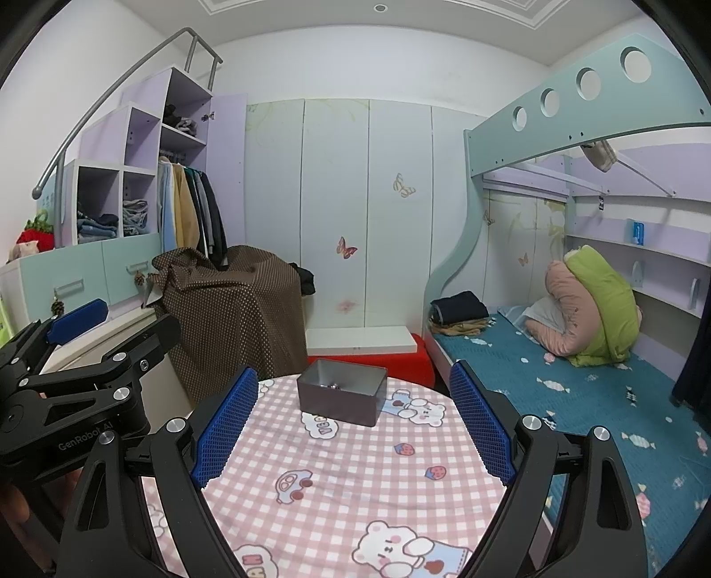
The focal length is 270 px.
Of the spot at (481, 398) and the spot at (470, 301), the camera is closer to the spot at (481, 398).
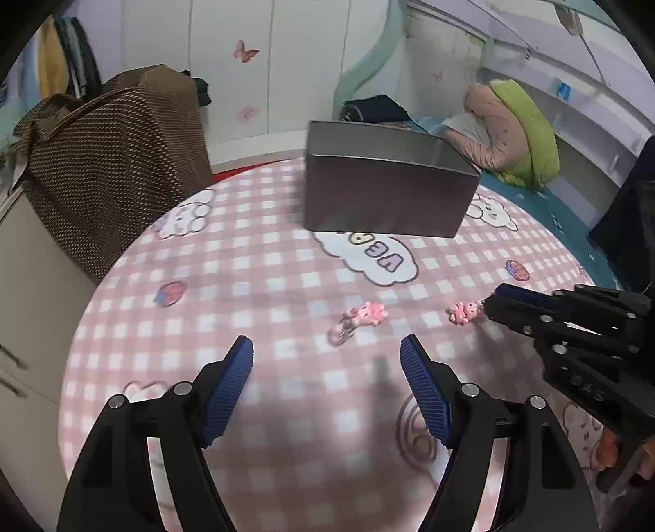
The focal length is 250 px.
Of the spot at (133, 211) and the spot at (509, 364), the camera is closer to the spot at (509, 364).
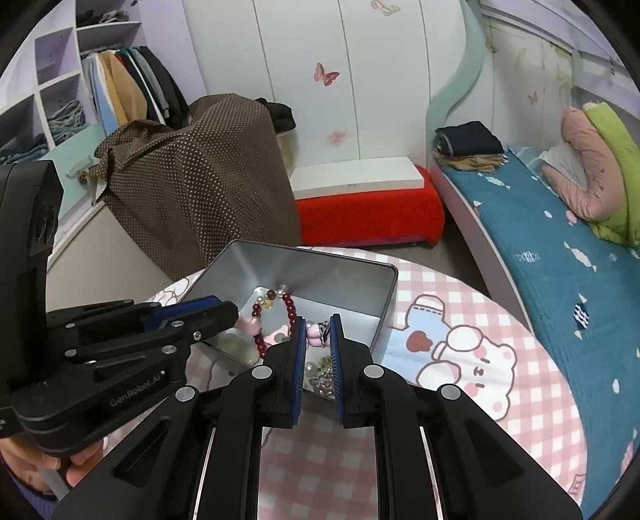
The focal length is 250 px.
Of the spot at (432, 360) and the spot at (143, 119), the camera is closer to the spot at (432, 360).
